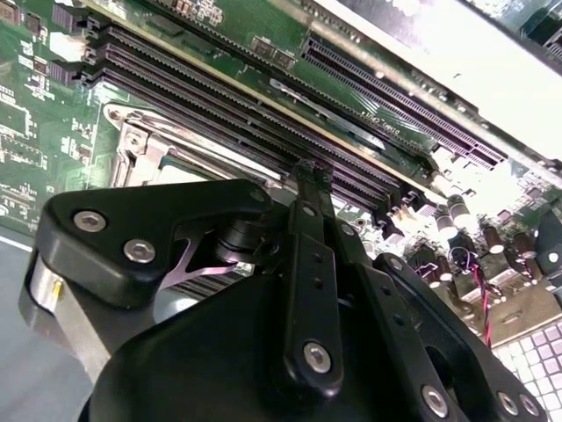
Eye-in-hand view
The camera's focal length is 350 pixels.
**Work out whether point (448,212) or point (128,333) is the more distant one.**
point (448,212)

**Find the distance between point (537,222) and the camera. A rough figure will do.**
16 cm

**Camera-to-point (456,180) range? A rough figure will do.**
15 cm

**What is the distance between the camera and point (123,33)? A rough figure will do.**
12 cm

**Give the depth of point (173,103) relative to the camera. A rough figure will do.**
14 cm

